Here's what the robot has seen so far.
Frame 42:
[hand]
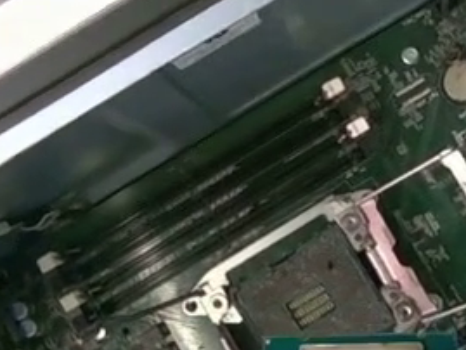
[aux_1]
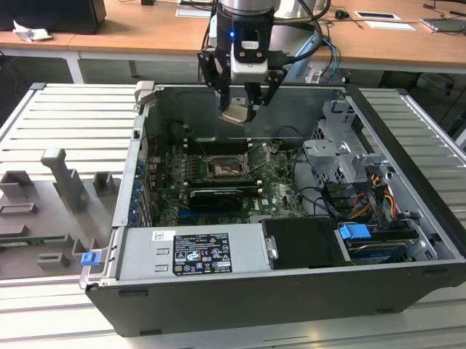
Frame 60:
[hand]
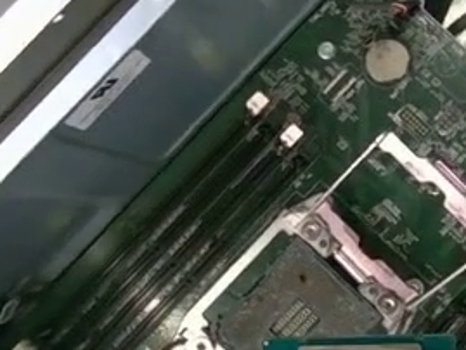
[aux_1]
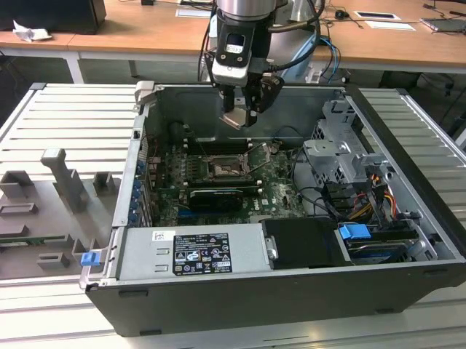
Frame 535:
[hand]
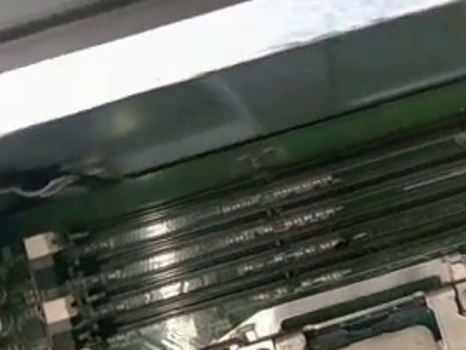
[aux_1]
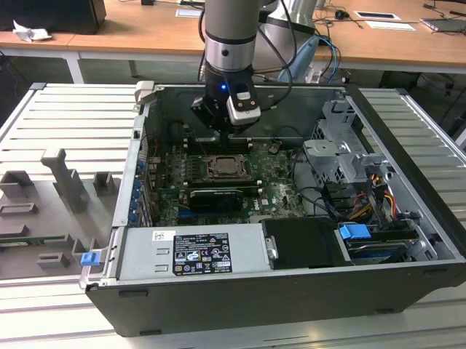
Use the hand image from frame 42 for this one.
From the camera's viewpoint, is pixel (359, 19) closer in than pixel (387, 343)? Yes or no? no
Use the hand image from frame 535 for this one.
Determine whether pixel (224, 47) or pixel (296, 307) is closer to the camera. pixel (224, 47)
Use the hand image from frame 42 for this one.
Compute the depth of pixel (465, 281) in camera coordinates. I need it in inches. 11.9 inches
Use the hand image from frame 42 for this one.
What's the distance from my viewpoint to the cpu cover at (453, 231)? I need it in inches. 12.0 inches
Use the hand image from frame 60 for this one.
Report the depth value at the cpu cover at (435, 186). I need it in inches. 11.8 inches
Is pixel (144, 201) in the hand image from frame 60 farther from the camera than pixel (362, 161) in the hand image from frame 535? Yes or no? yes
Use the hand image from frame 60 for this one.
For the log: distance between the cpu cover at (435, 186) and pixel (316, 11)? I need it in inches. 3.8 inches
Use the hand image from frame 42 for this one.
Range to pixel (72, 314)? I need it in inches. 12.3 inches
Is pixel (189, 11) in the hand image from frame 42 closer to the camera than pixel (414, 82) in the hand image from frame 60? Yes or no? yes
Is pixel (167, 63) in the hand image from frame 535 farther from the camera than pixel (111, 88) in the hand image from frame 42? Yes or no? no
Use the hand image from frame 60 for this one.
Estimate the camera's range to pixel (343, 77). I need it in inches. 12.2 inches
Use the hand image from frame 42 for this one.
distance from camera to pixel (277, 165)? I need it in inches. 12.4 inches
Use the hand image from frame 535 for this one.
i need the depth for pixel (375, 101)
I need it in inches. 8.3 inches
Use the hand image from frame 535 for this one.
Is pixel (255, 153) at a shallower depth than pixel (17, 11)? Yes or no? no
